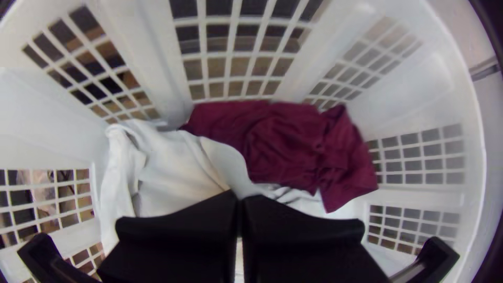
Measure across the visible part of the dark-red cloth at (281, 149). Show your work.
Real span ≈ 11.1 cm
Edges: (268, 182), (300, 104)
Span in pixels = √((300 - 268)² + (182 - 104)²) = 84 px
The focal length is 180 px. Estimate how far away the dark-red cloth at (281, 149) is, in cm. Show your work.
Depth = focal length × real span / span in pixels = 180 × 11.1 / 84 = 23.8 cm
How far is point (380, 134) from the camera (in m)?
0.209
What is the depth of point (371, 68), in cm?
15.0
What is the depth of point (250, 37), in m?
0.114
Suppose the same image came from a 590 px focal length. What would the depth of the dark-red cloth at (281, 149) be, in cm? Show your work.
Depth = focal length × real span / span in pixels = 590 × 11.1 / 84 = 78.0 cm
